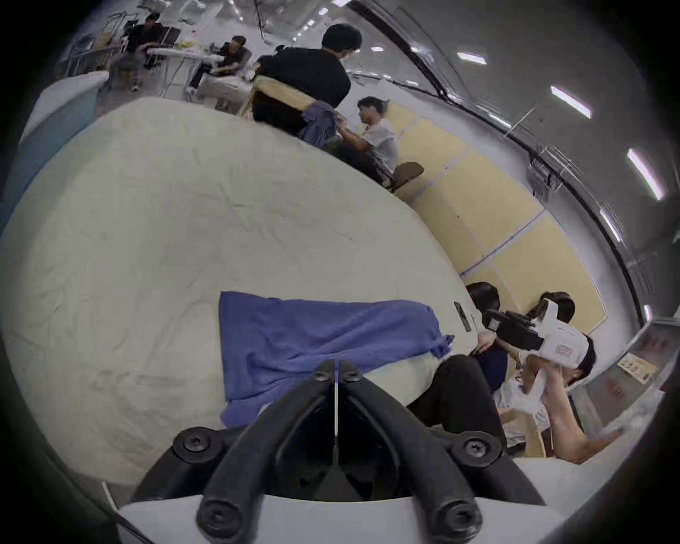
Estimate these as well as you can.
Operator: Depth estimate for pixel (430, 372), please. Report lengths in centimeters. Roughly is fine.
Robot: 44
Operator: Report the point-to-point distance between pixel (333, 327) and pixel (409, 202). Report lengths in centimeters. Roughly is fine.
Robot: 203
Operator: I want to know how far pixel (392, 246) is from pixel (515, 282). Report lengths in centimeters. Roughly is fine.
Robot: 123
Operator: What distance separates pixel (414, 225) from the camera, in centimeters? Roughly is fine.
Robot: 119
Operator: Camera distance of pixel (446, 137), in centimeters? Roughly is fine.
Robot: 175
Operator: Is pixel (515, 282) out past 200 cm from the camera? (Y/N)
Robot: N.
